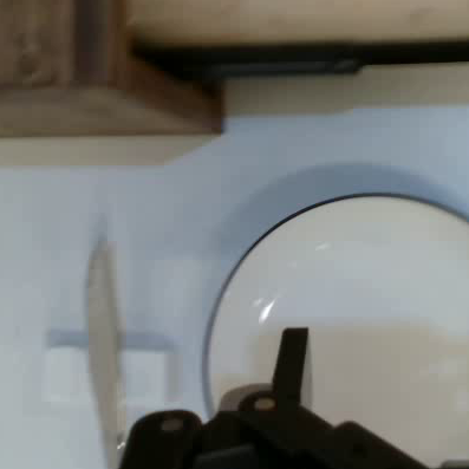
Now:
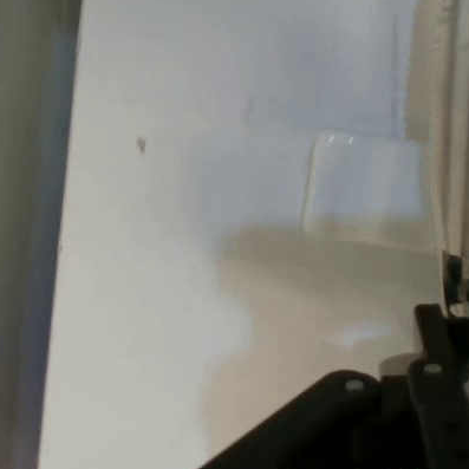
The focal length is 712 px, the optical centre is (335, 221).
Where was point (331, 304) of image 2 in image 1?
[68, 443]
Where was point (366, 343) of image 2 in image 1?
[88, 462]
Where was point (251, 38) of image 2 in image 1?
[11, 302]
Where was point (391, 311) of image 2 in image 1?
[99, 442]
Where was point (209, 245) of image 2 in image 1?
[0, 418]
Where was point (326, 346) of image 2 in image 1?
[68, 467]
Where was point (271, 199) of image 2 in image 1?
[30, 388]
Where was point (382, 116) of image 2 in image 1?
[82, 337]
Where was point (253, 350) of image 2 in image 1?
out of view
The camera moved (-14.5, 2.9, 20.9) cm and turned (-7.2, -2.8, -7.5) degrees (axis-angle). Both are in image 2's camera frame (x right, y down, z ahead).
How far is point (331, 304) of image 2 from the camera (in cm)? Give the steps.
In image 1: (68, 443)
Lens distortion: small
With the camera's turn undone = (68, 443) rotated by (7.2, 2.8, 7.5) degrees = (94, 313)
Shift in x = 94 - 331 = -237 px
Pixels from centre = 94 - 335 = -241 px
Depth = (focal length · move right - pixels from centre · move ahead) / shift = (712 · (-14.5) - (-241) · 20.9) / (-237) = (-10324 - (-5036.9)) / (-237) = -5287.1 / (-237) = 22.3 cm
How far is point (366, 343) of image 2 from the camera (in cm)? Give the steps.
In image 1: (88, 462)
Lens distortion: small
With the camera's turn undone = (88, 462) rotated by (7.2, 2.8, 7.5) degrees = (111, 333)
Shift in x = 111 - 366 = -255 px
Pixels from centre = 111 - 335 = -224 px
Depth = (focal length · move right - pixels from centre · move ahead) / shift = (712 · (-14.5) - (-224) · 20.9) / (-255) = (-10324 - (-4681.6)) / (-255) = -5642.4 / (-255) = 22.1 cm
